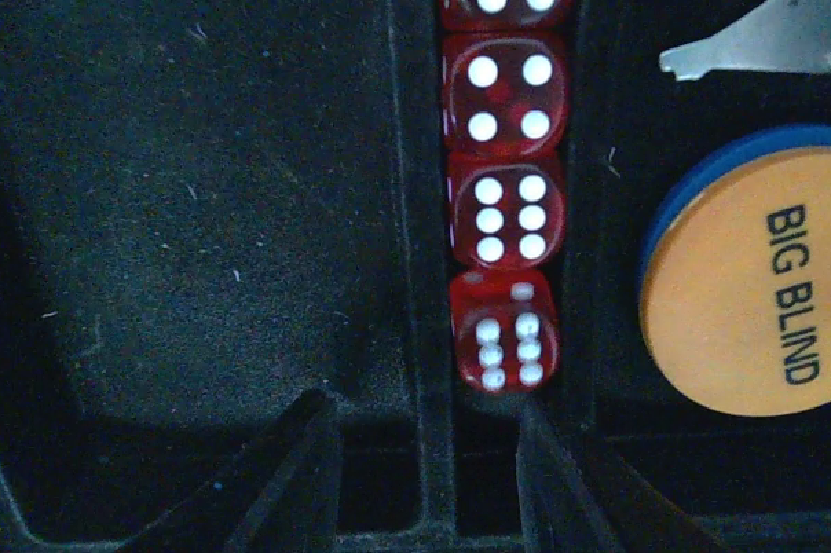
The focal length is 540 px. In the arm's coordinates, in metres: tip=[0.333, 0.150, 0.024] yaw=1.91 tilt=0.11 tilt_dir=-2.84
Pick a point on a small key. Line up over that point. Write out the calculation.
Small key: pixel (794, 33)
Where the gripper would land: (429, 415)
Offset right in the picture ≈ 0.055 m
Offset up in the picture ≈ 0.065 m
Picture right, in the arm's axes = (cos(yaw), sin(yaw)) = (cos(1.91), sin(1.91)) = (-0.333, 0.943)
Picture up, in the arm's axes = (-sin(yaw), cos(yaw)) = (-0.943, -0.333)
Move = offset right · picture right + offset up · picture up = 0.055 · (-0.333, 0.943) + 0.065 · (-0.943, -0.333) = (-0.080, 0.030) m
Goal = tip + move = (0.333, 0.150) + (-0.080, 0.030) = (0.253, 0.180) m
Distance to move = √((-0.080)² + 0.030²) = 0.085 m
Lined up to begin with (within 0.02 m)? 0.085 ≥ 0.02, so no
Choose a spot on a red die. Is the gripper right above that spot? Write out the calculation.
Red die: pixel (502, 311)
Where the gripper would land: (429, 415)
Offset right in the picture ≈ 0.011 m
Offset up in the picture ≈ 0.025 m
Picture right, in the arm's axes = (cos(yaw), sin(yaw)) = (cos(1.91), sin(1.91)) = (-0.333, 0.943)
Picture up, in the arm's axes = (-sin(yaw), cos(yaw)) = (-0.943, -0.333)
Move = offset right · picture right + offset up · picture up = 0.011 · (-0.333, 0.943) + 0.025 · (-0.943, -0.333) = (-0.027, 0.002) m
Goal = tip + move = (0.333, 0.150) + (-0.027, 0.002) = (0.306, 0.152) m
Distance to move = √((-0.027)² + 0.002²) = 0.027 m
Lined up (within 0.02 m)? 0.027 ≥ 0.02, so no
